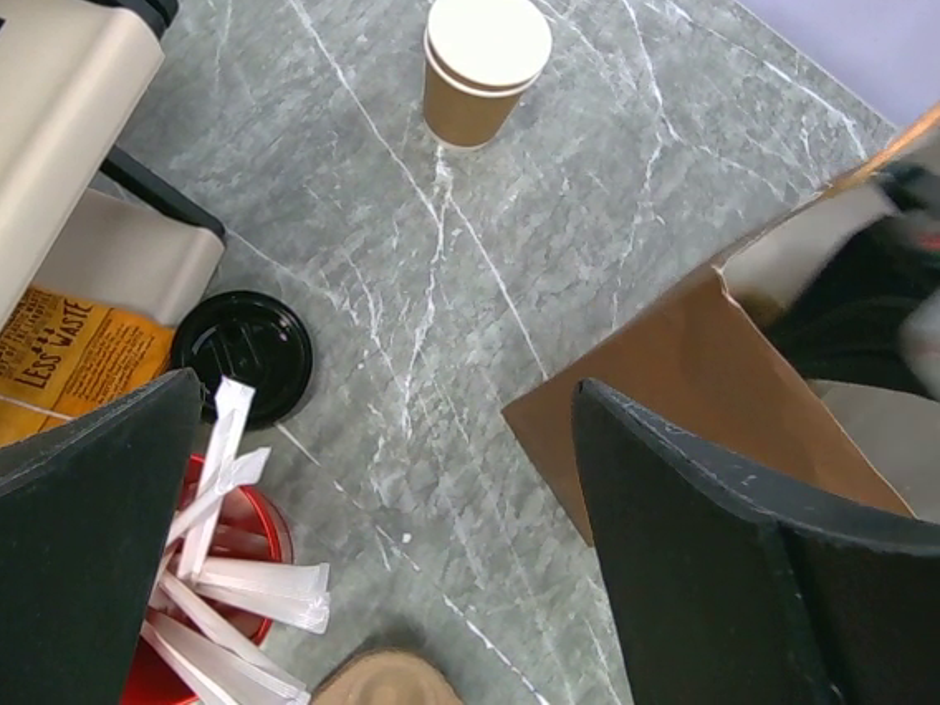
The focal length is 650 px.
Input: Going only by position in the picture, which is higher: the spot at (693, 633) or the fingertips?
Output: The fingertips are higher in the picture.
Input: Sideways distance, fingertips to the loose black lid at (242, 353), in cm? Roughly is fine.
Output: Just about 11 cm left.
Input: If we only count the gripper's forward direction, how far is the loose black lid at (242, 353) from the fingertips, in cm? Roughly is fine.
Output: About 17 cm, forward only.
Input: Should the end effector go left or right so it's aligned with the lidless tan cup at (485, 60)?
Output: Confirmed: right.
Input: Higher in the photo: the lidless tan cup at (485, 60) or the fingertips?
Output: In the photo, the lidless tan cup at (485, 60) appears higher than the fingertips.
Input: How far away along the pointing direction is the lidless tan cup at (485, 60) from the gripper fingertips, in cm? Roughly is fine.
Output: 33 cm.
